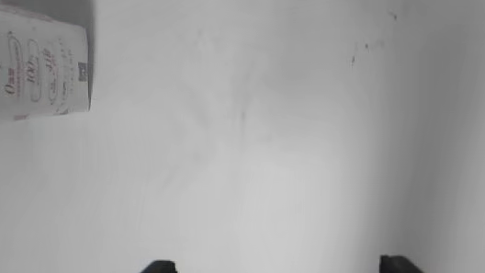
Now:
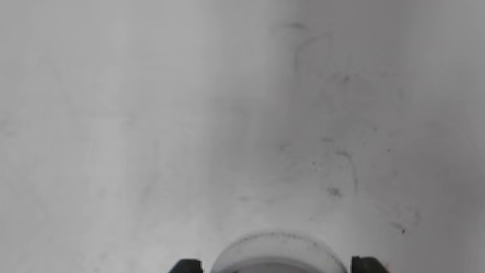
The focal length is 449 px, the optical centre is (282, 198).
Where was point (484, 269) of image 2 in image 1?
[450, 53]
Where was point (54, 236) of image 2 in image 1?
[168, 19]
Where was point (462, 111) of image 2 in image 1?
out of view
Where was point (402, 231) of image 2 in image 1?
[398, 23]
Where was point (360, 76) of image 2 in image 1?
out of view
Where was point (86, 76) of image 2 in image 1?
out of view
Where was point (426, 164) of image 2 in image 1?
out of view
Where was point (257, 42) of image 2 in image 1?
out of view
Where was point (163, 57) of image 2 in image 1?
out of view
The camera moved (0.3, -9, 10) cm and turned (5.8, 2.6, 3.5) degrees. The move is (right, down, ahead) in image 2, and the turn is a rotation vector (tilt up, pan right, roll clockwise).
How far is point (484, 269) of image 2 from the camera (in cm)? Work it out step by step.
Match in image 1: (450, 53)
Lens distortion: small
With the camera's turn undone = (450, 53) rotated by (-5.8, -2.6, -3.5) degrees = (416, 95)
Disparity in y = 95 - 269 = -174 px
Pixels from centre = 95 - 198 = -103 px
Depth = (focal length * move down - pixels from centre * move ahead) / disparity = (449 * (-9) - (-103) * 10) / (-174) = (-4041 - (-1030)) / (-174) = -3011 / (-174) = 17.3 cm
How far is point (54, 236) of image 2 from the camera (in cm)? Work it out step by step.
Match in image 1: (168, 19)
Lens distortion: small
With the camera's turn undone = (168, 19) rotated by (-5.8, -2.6, -3.5) degrees = (141, 75)
Disparity in y = 75 - 236 = -161 px
Pixels from centre = 75 - 198 = -123 px
Depth = (focal length * move down - pixels from centre * move ahead) / disparity = (449 * (-9) - (-123) * 10) / (-161) = (-4041 - (-1230)) / (-161) = -2811 / (-161) = 17.5 cm
